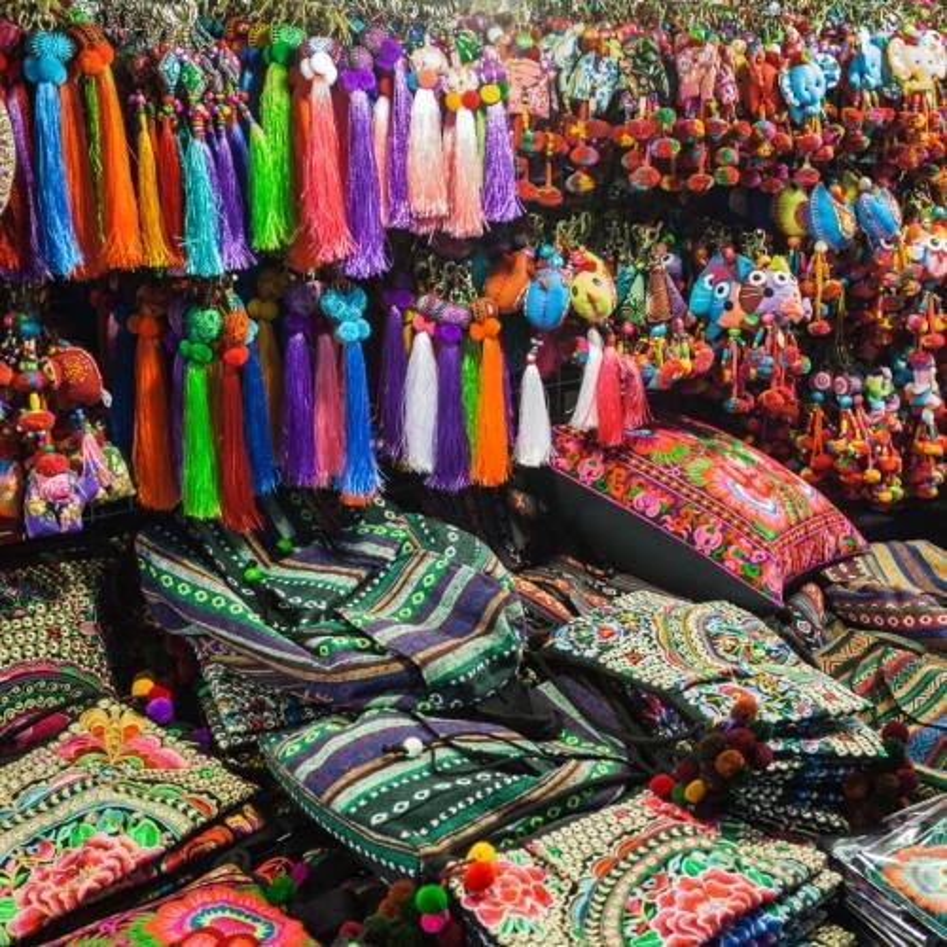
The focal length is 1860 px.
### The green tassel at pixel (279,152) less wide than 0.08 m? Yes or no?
Yes

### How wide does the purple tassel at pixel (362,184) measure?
Approximately 0.03 m

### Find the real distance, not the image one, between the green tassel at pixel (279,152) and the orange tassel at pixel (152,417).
Approximately 0.25 m

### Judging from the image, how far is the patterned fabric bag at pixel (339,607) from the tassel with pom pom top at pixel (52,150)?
Approximately 0.46 m

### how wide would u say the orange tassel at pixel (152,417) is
Approximately 0.03 m

